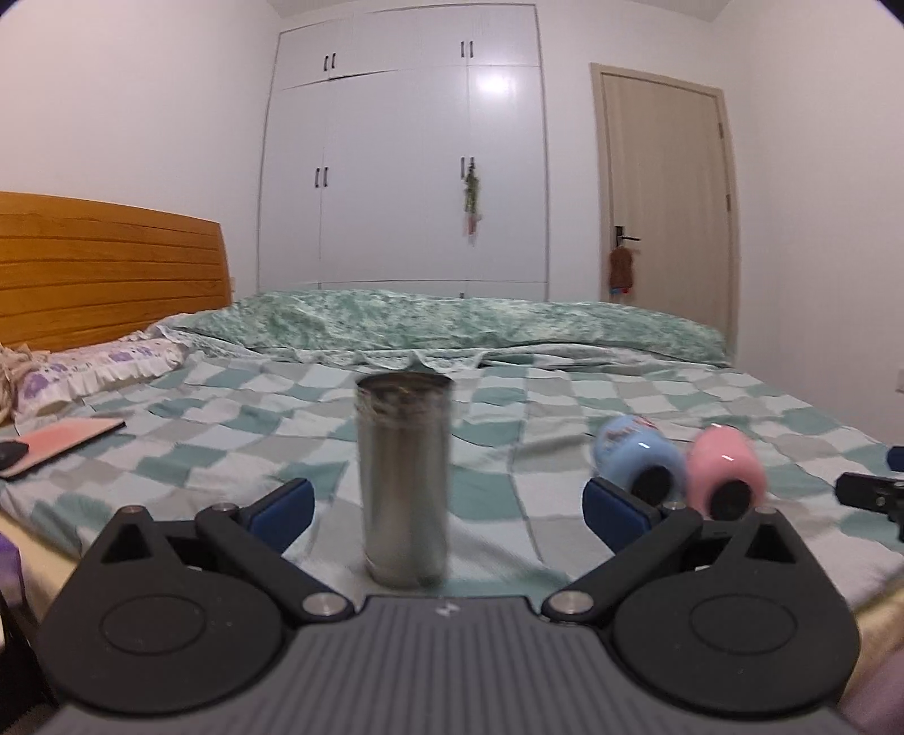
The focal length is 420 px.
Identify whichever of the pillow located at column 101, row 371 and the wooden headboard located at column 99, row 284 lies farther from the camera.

The wooden headboard.

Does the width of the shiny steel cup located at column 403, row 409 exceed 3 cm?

Yes.

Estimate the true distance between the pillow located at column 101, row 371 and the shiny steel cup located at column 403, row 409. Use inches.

Around 37.4 in.

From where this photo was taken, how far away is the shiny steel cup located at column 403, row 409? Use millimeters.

Around 256 mm.

